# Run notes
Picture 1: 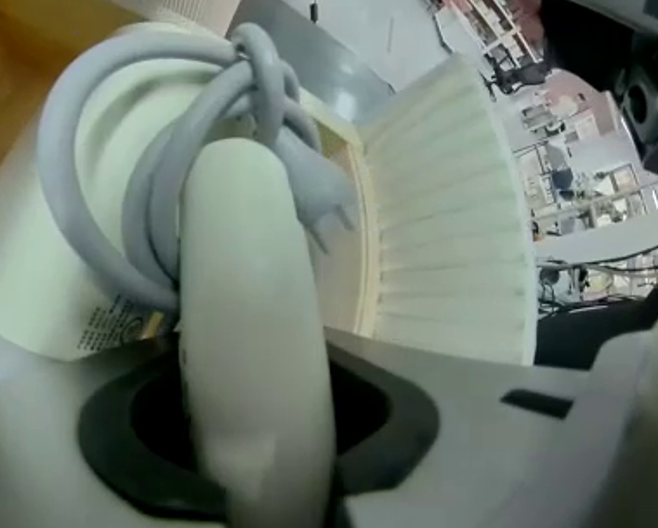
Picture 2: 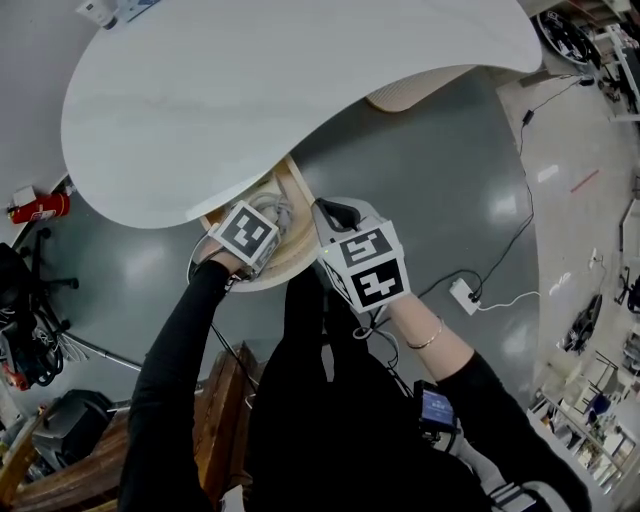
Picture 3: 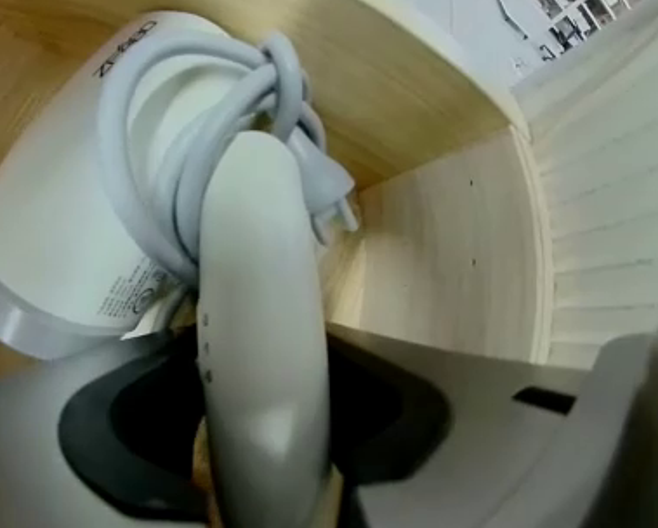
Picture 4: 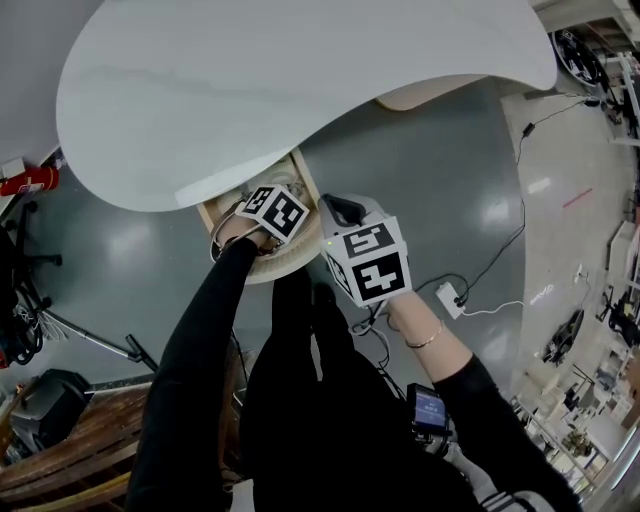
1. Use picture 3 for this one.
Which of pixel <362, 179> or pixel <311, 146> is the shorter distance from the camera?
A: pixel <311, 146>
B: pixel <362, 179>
A
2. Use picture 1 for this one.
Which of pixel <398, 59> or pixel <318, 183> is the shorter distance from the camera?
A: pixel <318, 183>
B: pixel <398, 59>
A
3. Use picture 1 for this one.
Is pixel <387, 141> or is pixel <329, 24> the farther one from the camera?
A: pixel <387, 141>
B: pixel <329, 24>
B
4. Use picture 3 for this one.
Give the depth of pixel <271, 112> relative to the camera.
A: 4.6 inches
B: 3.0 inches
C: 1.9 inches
B
